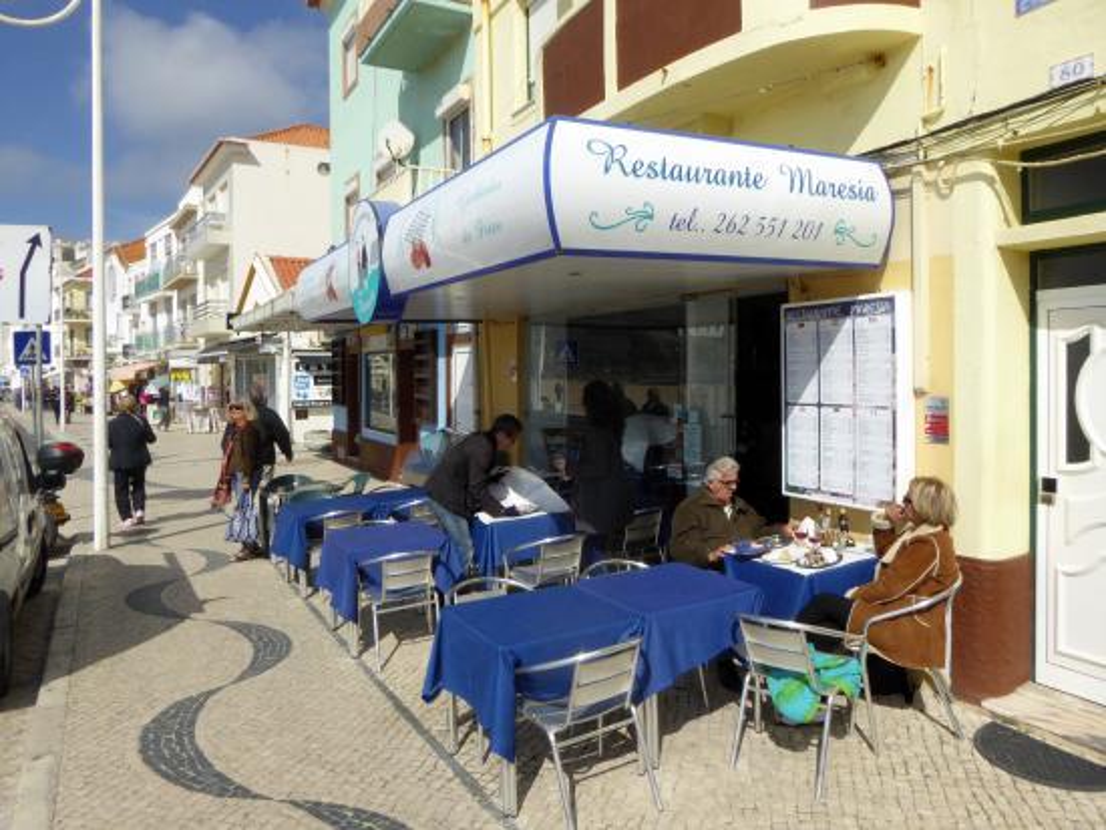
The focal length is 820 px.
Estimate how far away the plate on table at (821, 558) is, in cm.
478.5
